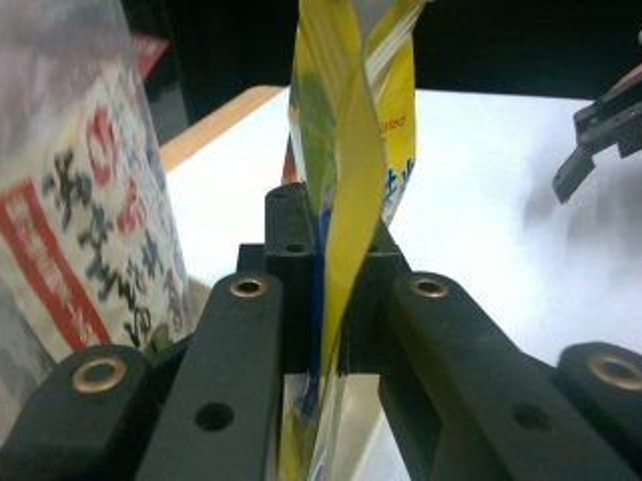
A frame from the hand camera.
By how much does the camera's distance to pixel 588,171 exceed its distance to pixel 354,443?
1. 242 millimeters 2. 120 millimeters
Answer: 2
I want to know how far pixel 201,41 is from the camera.
1. 1462 millimeters 2. 2901 millimeters
Answer: 1
What's the camera's distance to pixel 458,225?
1. 385 millimeters 2. 1402 millimeters 3. 2676 millimeters 4. 735 millimeters
Answer: 1
Checking: how far is pixel 472,349 from my camera right now?
1. 64 millimeters 2. 38 millimeters 3. 107 millimeters
Answer: 1
Who's closer to the camera, pixel 113,265 or pixel 223,181?
1. pixel 223,181 2. pixel 113,265
Answer: 2
Pixel 472,349 to pixel 458,225, how far?
1. 578 millimeters 2. 336 millimeters 3. 992 millimeters
Answer: 2
dist pixel 588,171 to pixel 113,265?
1. 199 millimeters 2. 111 millimeters 3. 356 millimeters 4. 636 millimeters
Answer: 3
